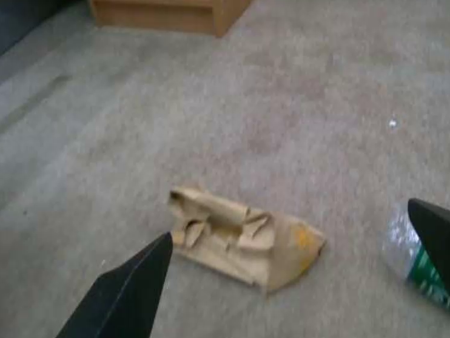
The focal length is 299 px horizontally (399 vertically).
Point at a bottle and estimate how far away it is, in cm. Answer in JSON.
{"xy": [411, 256], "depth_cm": 27.7}
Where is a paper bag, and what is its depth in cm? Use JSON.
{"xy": [243, 241], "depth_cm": 30.2}
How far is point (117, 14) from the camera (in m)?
0.78
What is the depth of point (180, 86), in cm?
58.4
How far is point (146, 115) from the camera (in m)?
0.53
